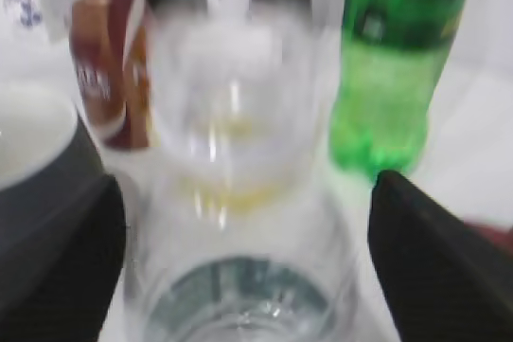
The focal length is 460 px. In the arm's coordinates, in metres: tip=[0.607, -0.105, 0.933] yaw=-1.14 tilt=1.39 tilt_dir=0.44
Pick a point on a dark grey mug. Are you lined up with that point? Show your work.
Dark grey mug: pixel (23, 155)
Going straight down, the gripper lands: below the image
Offset right in the image ≈ -0.115 m
Offset up in the image ≈ 0.100 m
Image right, in the arm's axes = (cos(yaw), sin(yaw)) = (cos(-1.14), sin(-1.14)) = (0.418, -0.909)
Image up, in the arm's axes = (-sin(yaw), cos(yaw)) = (0.909, 0.418)
Move = offset right × image right + offset up × image up = -0.115 × (0.418, -0.909) + 0.100 × (0.909, 0.418) = (0.043, 0.146) m
New position = tip + move = (0.607, -0.105) + (0.043, 0.146) = (0.650, 0.041) m
Distance to move = √(0.043² + 0.146²) = 0.152 m
Lined up (within 0.02 m)? 0.152 ≥ 0.02, so no
